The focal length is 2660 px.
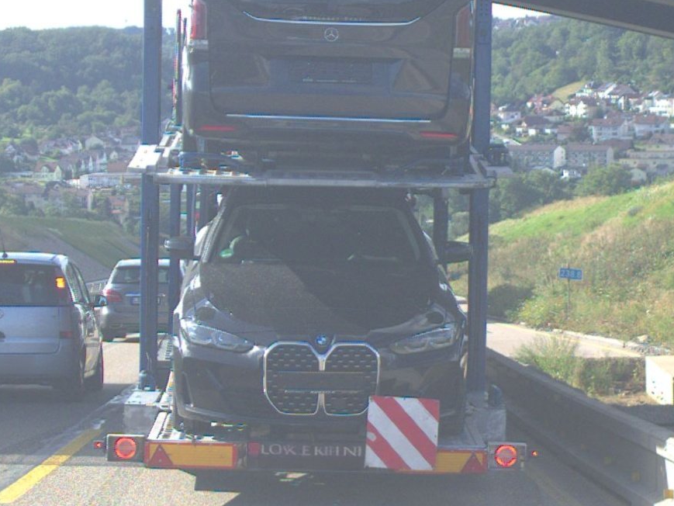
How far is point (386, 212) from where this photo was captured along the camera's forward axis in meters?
17.6

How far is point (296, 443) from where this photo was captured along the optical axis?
16.4 meters

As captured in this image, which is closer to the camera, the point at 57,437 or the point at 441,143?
the point at 441,143

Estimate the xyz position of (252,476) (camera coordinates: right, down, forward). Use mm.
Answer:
(-501, 1319, 15772)

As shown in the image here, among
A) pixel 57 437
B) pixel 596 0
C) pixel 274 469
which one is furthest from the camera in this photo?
pixel 596 0

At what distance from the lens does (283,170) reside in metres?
16.8

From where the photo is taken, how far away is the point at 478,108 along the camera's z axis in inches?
640

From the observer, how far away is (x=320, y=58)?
53.2 feet

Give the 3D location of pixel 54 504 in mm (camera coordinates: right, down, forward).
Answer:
(-1745, 1543, 16363)

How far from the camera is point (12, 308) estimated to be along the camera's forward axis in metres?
27.1

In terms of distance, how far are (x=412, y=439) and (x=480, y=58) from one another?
2415mm

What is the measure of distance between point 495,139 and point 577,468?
3628 mm

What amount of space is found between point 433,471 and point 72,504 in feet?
7.72

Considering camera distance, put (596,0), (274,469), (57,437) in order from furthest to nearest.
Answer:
(596,0) > (57,437) > (274,469)

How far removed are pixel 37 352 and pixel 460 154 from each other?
1076 centimetres

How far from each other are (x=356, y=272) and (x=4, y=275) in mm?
11550

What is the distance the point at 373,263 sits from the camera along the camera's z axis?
16418mm

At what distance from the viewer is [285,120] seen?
16204mm

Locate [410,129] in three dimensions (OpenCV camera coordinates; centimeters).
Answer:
(44, -75, 1616)

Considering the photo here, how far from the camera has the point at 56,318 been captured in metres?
27.1

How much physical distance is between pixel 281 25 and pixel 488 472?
9.69 ft

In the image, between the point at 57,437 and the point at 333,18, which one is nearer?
the point at 333,18
